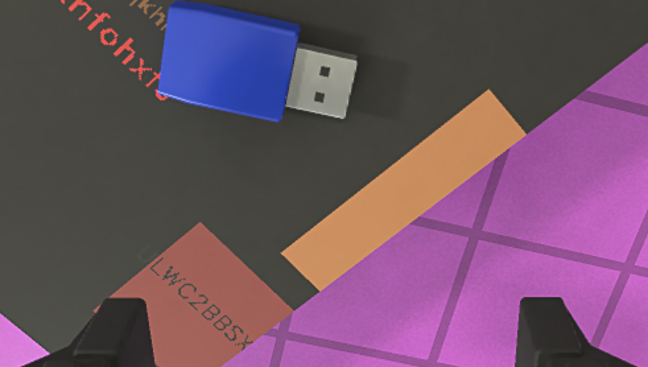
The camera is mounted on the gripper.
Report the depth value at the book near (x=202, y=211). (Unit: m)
~0.171 meters.

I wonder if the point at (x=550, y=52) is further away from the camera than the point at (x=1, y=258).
No.

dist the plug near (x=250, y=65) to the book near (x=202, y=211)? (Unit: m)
~0.038 meters.

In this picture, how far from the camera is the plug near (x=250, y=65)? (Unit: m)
~0.149 meters.

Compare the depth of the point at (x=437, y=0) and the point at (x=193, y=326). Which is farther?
The point at (x=193, y=326).

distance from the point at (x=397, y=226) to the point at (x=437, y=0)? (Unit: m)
~0.049 meters.

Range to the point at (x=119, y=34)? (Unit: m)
~0.156 meters.

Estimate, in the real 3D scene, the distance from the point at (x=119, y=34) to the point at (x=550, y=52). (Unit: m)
~0.085 meters.

